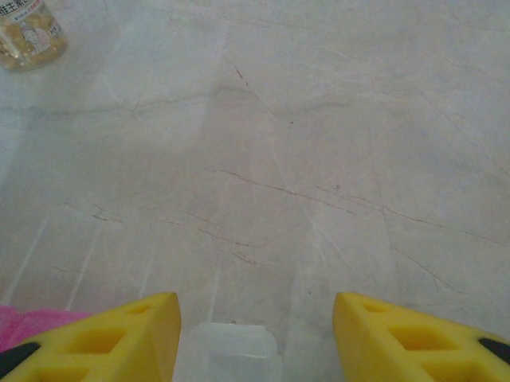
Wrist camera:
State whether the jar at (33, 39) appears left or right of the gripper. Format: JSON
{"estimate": "left"}
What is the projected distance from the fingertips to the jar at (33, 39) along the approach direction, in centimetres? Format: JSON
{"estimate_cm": 16}
